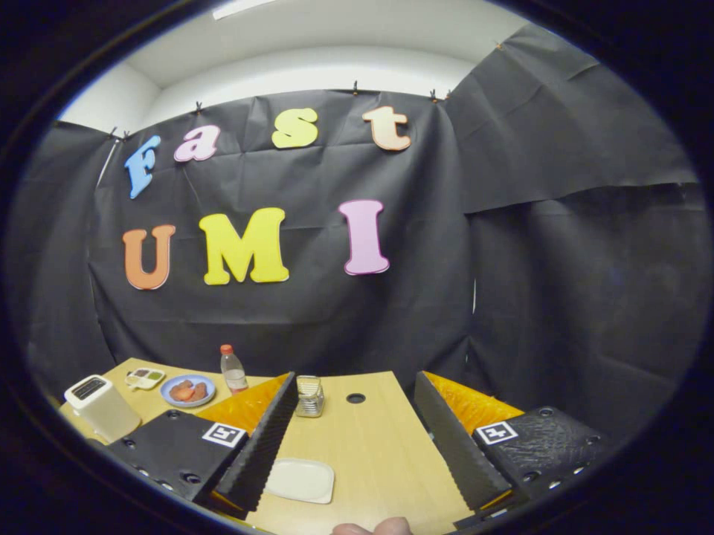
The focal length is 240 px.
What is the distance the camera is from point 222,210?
32.42 inches

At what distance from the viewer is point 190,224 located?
80.5 centimetres

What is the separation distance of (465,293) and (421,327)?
236mm

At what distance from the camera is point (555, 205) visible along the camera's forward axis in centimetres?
47.3

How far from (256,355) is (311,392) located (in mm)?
413

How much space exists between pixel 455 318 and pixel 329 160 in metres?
0.885

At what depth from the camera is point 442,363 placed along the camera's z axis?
905 millimetres

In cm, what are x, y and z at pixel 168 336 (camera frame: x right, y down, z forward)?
(-83.8, 34.6, 76.6)

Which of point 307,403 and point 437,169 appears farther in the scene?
point 437,169

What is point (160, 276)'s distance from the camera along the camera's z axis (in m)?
0.777

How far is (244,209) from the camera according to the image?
0.836m

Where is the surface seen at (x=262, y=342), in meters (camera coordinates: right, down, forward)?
(-0.368, 0.333, 0.843)

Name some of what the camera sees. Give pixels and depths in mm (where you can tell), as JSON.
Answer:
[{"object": "clear bottle", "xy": [233, 369]}, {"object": "white rectangular dish", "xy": [301, 480]}, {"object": "small metal holder", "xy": [309, 395], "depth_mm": 527}, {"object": "small white tray", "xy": [144, 378]}, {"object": "blue plate", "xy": [188, 390], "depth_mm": 514}, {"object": "white toaster", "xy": [99, 407]}]

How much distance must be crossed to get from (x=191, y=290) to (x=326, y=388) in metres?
0.688

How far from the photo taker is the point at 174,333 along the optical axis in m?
0.775

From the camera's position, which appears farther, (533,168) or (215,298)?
(215,298)

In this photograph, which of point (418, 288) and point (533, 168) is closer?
point (533, 168)

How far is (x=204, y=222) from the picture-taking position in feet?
2.671
